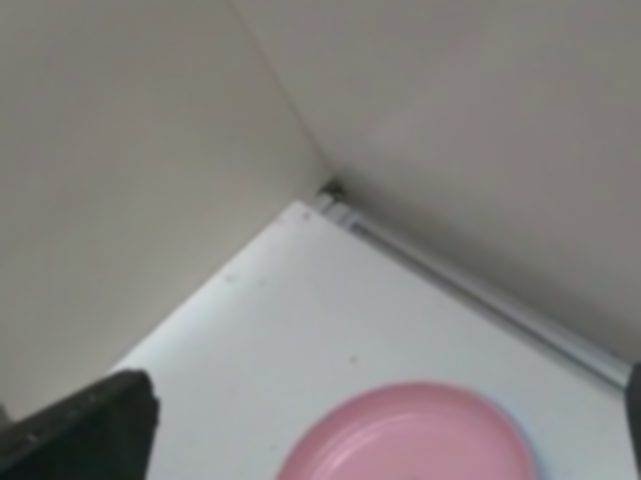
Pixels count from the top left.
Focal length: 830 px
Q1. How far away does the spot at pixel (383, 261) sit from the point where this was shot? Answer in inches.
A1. 30.5 in

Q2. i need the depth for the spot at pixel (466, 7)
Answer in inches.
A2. 18.2 in

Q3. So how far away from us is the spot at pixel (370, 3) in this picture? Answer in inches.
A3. 21.6 in

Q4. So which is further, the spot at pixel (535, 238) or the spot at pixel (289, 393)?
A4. the spot at pixel (289, 393)

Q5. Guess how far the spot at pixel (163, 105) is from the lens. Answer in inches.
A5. 29.7 in

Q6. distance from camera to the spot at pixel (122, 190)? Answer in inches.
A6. 30.2 in

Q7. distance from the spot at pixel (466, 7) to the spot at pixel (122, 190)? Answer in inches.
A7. 16.1 in

